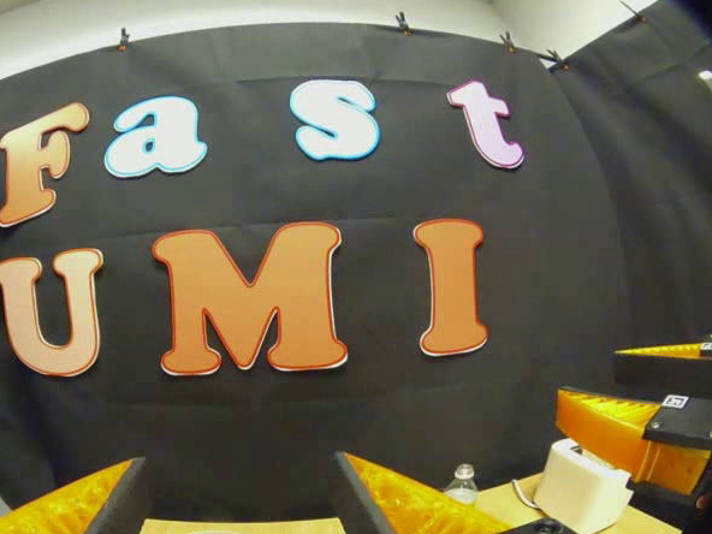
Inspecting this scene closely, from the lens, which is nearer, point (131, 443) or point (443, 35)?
point (131, 443)

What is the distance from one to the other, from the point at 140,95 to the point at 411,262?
0.721 meters

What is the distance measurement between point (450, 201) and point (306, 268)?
34.6 centimetres

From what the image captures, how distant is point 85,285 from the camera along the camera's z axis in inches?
24.83

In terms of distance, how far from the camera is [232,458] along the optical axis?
0.675 m

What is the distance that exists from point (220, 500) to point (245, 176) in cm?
80.1

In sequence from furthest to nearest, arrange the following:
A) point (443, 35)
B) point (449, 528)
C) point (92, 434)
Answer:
1. point (443, 35)
2. point (92, 434)
3. point (449, 528)

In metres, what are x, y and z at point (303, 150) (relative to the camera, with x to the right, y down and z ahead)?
(-0.093, -0.266, 0.741)

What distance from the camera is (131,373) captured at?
2.117ft

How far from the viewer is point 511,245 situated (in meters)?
0.801

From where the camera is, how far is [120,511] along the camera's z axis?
0.254ft

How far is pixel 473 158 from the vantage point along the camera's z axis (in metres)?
0.819

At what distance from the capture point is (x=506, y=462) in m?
0.697

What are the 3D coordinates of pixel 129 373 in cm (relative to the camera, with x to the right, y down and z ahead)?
(-44.6, 24.5, 64.4)

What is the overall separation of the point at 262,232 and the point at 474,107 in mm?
612

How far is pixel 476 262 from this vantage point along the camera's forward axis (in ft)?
2.547

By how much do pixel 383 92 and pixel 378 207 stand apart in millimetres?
313

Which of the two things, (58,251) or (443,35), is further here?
(443,35)

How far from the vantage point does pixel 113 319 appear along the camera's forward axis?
0.640 metres

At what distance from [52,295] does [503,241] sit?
0.986 meters

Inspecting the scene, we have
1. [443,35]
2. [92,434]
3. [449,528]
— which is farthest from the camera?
[443,35]

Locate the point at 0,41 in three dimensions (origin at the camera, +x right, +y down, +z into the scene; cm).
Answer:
(-99.0, -89.1, 60.7)
